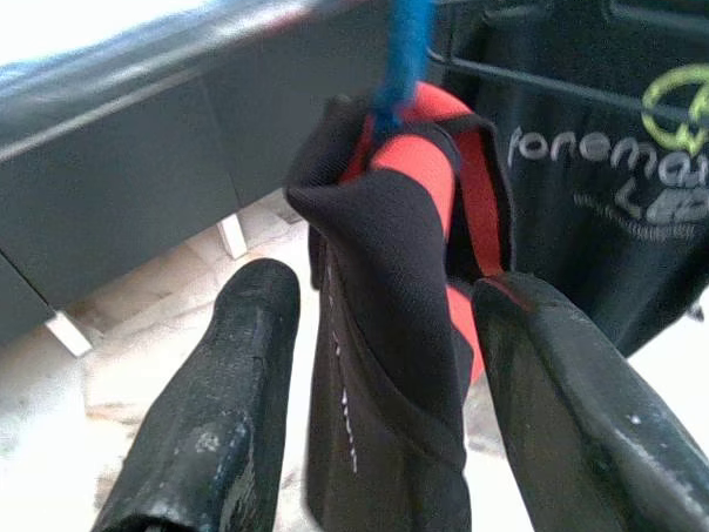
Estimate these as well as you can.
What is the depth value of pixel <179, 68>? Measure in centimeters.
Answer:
68.5 centimeters
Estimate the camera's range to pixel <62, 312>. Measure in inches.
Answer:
34.7 inches
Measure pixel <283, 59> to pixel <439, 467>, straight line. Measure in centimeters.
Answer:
80.0 centimeters
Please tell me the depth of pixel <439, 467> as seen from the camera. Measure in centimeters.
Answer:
10.3 centimeters
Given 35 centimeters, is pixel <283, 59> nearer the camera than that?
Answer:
no
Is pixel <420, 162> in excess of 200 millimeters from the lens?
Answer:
no
